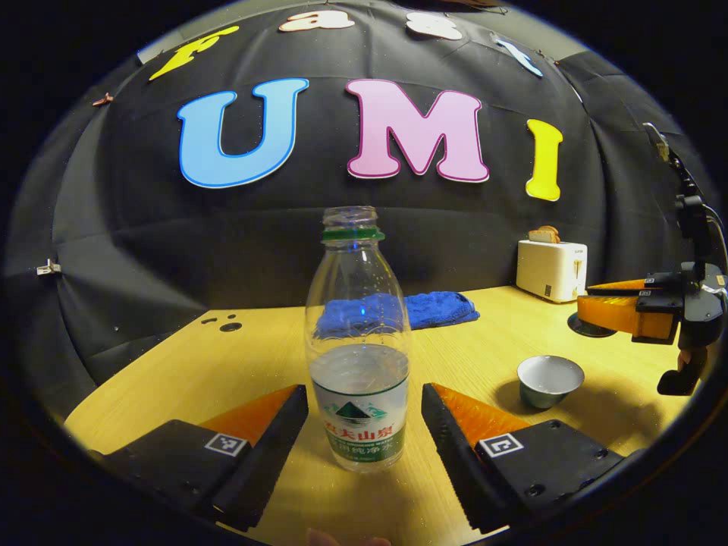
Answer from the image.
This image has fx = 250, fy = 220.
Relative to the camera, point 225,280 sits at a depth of 485 mm.
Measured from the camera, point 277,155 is 418 mm away.
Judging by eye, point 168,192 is 408 mm from the camera.
